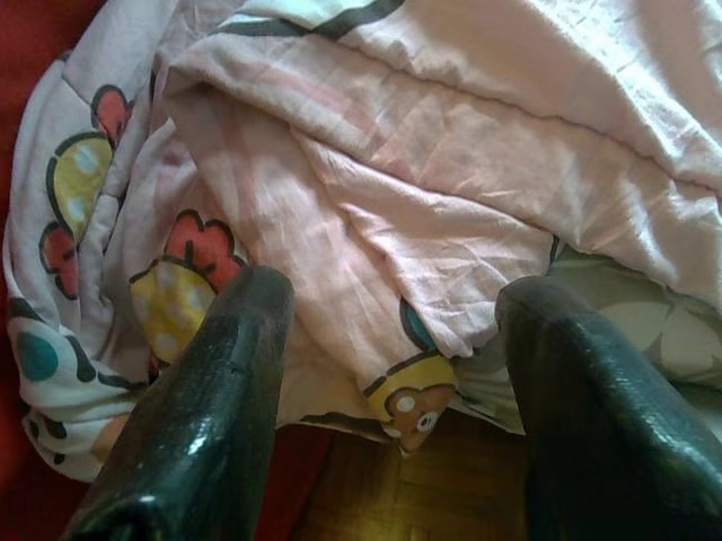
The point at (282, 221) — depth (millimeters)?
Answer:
Estimated at 239 millimeters.
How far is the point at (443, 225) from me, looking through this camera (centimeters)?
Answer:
About 23 centimeters from the camera.
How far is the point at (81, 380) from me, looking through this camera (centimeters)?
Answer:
Roughly 27 centimeters from the viewpoint.
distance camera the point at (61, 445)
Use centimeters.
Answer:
27 centimeters, roughly.
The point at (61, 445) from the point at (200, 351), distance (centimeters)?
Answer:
They're about 27 centimeters apart.
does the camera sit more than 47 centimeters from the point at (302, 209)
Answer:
No
